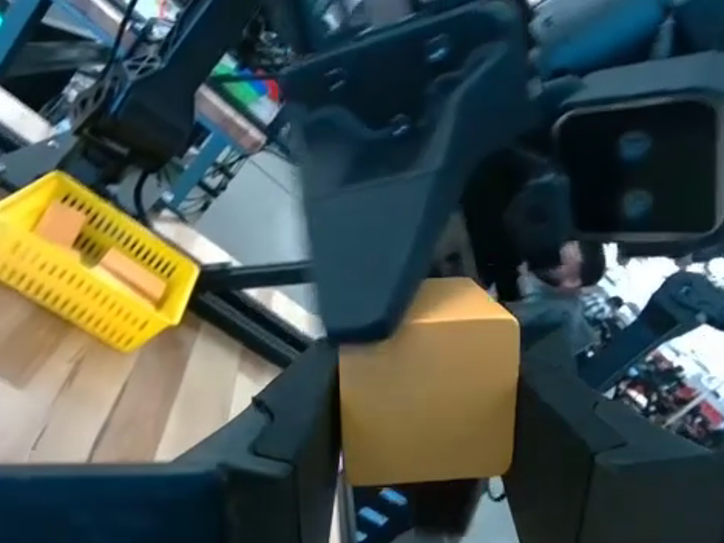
Distance of the yellow bin at pixel (87,272) from the lens?

383 mm

How far back from the lens is the spot at pixel (530,312)?

155 mm

How much extra distance from the camera does the spot at pixel (54,50) have compared with the orange block at pixel (434,387)?

1647 mm

Between the spot at pixel (349,116) and the spot at pixel (416,381), what's closest to the camera?

The spot at pixel (416,381)

Of the spot at pixel (434,395) and the spot at pixel (121,151), which lies nearer to the camera?

The spot at pixel (434,395)

Is the spot at pixel (642,437) less than 100 mm away from where the picture was taken? Return a boolean.

True

